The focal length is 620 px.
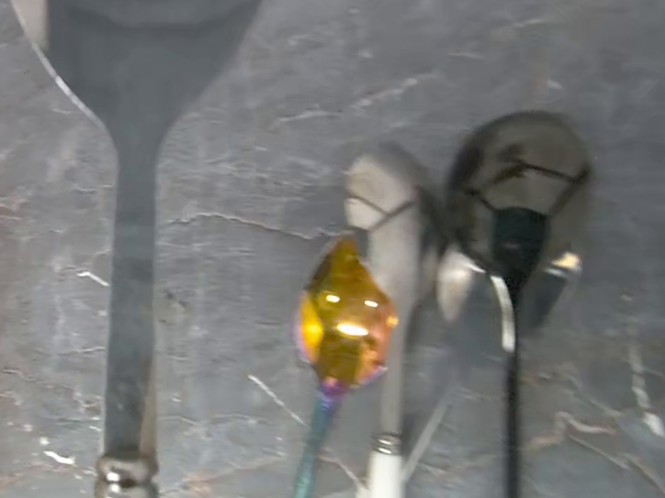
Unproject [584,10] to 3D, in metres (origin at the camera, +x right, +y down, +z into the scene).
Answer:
(0.076, -0.072, 0.249)

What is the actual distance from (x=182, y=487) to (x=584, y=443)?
135 millimetres

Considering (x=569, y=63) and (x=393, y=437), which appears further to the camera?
(x=569, y=63)

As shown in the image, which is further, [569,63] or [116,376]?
[569,63]

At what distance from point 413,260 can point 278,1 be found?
0.359ft

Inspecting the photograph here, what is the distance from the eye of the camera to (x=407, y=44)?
0.828 feet

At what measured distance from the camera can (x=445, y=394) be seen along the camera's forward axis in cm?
23.3

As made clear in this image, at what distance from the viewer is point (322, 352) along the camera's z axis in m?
0.226

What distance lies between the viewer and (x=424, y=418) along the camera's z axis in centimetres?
23.2

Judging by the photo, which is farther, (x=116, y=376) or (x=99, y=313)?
(x=99, y=313)

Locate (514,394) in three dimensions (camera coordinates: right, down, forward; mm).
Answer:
(55, 45, 230)

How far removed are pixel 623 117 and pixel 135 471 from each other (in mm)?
209

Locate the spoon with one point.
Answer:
(130, 289)

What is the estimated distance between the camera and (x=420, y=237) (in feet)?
0.789

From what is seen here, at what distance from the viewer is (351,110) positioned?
0.822 ft

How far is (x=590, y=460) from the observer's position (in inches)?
8.95

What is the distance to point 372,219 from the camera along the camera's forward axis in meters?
0.241

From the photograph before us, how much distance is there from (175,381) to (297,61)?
12.7 centimetres
